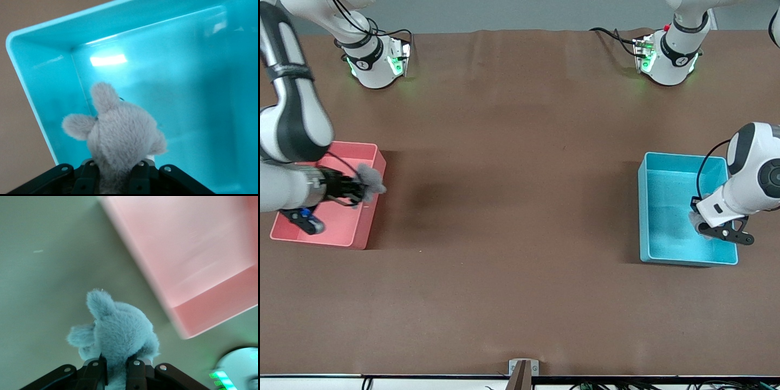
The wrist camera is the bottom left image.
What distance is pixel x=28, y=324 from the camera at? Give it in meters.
Around 0.383 m.
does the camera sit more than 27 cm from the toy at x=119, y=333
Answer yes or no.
No.
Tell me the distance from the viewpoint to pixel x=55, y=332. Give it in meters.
Around 0.403 m.
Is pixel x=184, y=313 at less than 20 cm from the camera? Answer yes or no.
No.
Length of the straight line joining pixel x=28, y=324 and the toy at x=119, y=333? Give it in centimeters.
Around 35.5 cm.
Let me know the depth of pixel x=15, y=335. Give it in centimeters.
Around 39.4 cm.
